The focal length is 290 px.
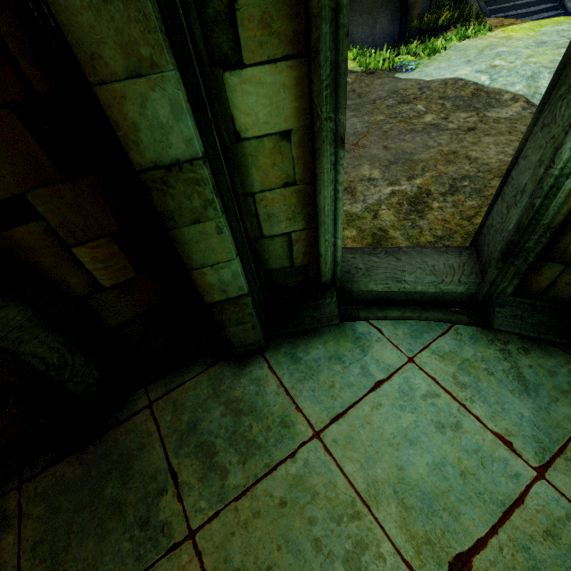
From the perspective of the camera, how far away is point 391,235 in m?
4.02

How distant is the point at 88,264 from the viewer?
6.78 ft

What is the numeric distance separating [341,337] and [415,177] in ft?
11.3

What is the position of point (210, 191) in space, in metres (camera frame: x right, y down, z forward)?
(-0.43, -0.53, 1.61)

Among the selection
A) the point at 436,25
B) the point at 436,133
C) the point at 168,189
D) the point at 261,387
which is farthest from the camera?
the point at 436,25

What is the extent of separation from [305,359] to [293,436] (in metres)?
0.70

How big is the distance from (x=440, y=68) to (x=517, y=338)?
8733 mm

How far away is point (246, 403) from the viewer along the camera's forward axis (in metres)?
2.61

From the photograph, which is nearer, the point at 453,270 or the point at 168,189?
the point at 168,189

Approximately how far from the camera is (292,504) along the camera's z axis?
81.8 inches

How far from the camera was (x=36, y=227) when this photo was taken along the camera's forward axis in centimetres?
177

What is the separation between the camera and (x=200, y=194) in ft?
5.28

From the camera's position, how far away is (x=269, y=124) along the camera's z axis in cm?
180

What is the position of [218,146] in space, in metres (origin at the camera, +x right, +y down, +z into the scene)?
(-0.37, -0.77, 1.59)

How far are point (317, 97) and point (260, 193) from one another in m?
0.72

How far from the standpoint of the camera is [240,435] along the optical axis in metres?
2.43

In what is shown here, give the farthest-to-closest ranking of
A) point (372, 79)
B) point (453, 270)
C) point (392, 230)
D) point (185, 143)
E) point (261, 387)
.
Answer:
point (372, 79)
point (392, 230)
point (453, 270)
point (261, 387)
point (185, 143)

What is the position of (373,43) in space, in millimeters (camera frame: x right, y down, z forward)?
(3201, -8822, 10398)

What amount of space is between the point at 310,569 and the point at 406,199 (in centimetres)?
450

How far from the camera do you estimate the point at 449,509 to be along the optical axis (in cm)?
196

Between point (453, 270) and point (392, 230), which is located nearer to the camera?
point (453, 270)

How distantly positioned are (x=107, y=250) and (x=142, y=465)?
5.84ft
